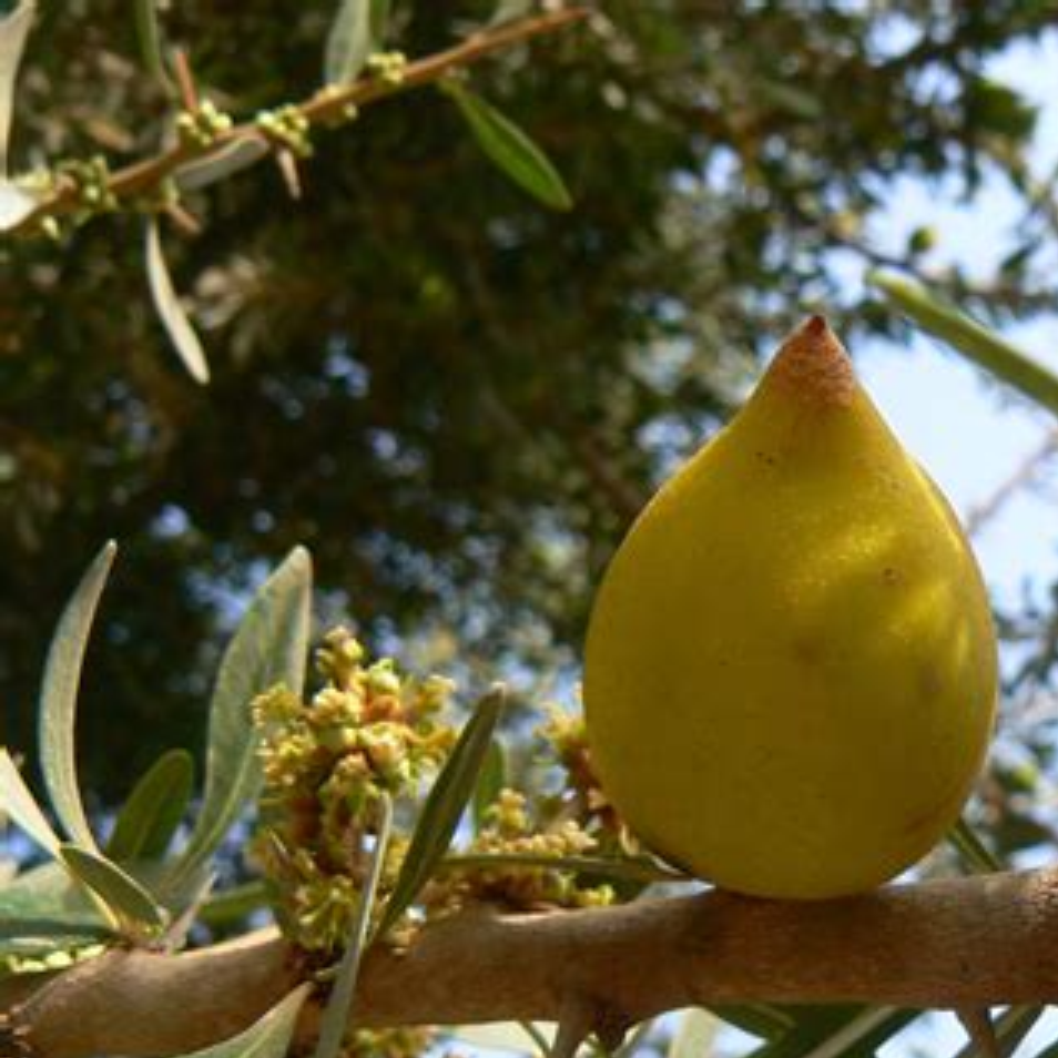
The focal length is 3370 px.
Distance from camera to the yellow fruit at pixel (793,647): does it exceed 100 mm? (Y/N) Y.
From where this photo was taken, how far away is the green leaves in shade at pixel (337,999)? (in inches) 7.7 in.
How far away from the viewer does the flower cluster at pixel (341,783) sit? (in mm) 214 mm.
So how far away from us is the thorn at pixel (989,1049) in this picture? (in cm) 19.8 cm.
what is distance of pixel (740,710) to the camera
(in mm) 187 mm.
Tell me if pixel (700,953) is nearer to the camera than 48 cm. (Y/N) Y.
